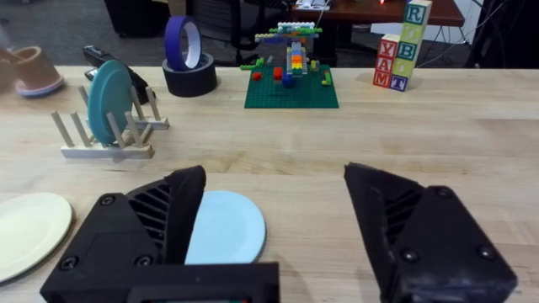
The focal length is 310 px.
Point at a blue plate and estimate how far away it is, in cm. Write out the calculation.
Position in the image: (109, 98)
Opposite edges: (109, 61), (109, 143)
Span in pixels = 143 − 61 = 82 px
True span ≈ 10.7 cm
Depth = focal length × true span ÷ span in pixels = 310 × 10.7 ÷ 82 = 40.5 cm
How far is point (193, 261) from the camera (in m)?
0.304
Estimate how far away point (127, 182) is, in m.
0.398
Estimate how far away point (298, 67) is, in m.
0.484
